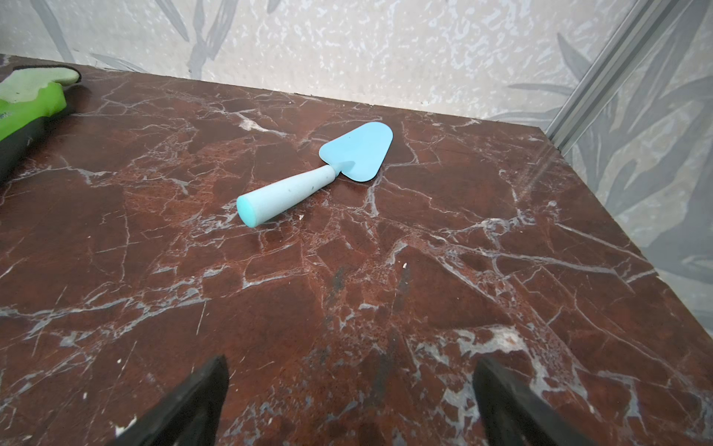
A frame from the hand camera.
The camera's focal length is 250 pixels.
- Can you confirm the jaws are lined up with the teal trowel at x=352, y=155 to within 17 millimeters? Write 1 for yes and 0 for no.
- 0
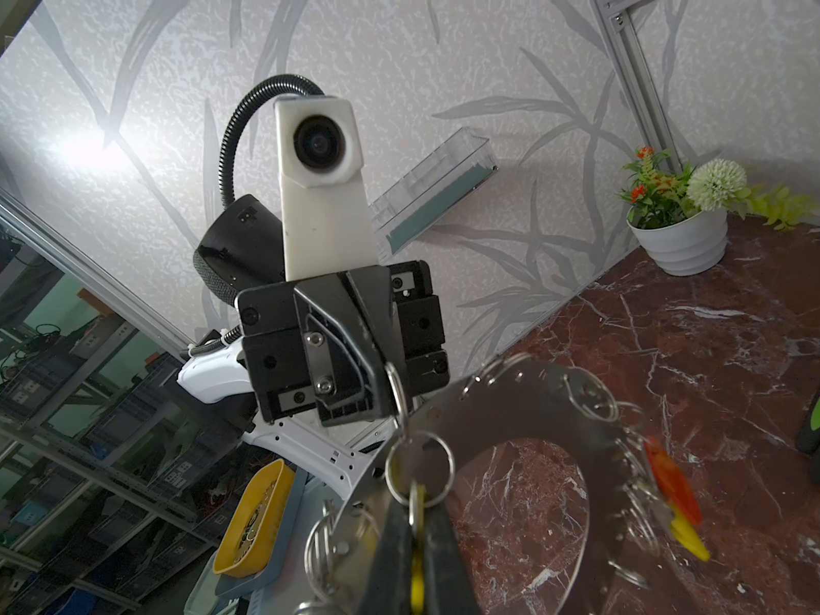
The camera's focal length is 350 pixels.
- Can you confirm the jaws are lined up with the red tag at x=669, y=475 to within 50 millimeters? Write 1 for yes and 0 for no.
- 0
